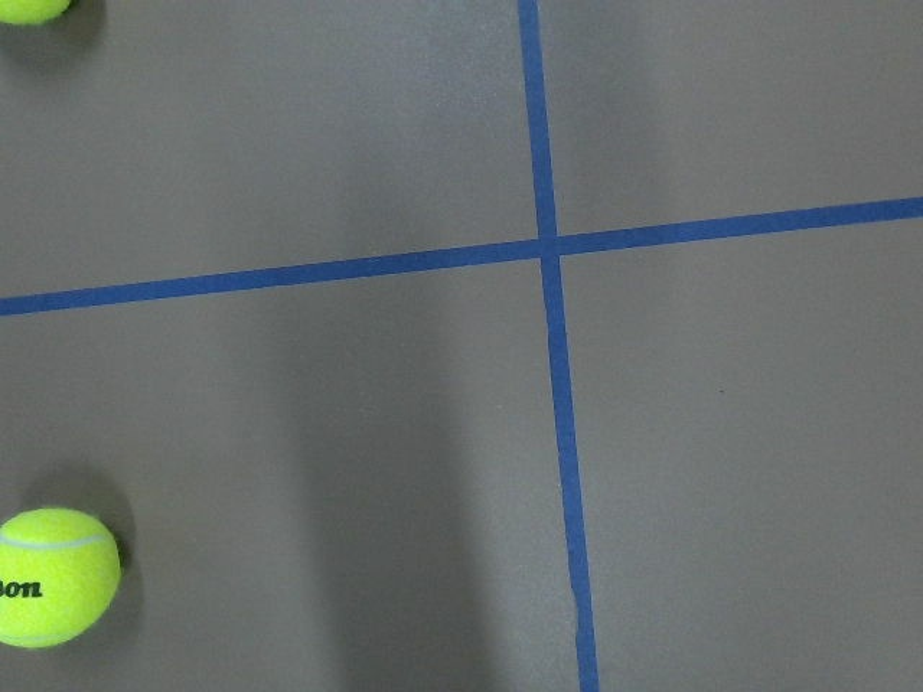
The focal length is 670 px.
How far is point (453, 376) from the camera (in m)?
0.358
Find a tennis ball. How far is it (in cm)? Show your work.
Pixel: (59, 554)
Endpoints: (60, 509), (60, 642)
Apparent size = 642 - 509 = 133 px
Physical size ≈ 6.4 cm
Depth = focal length · physical size / apparent size = 670 · 6.4 / 133 = 32.2 cm
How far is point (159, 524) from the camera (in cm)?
37.4
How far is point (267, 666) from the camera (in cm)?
37.1
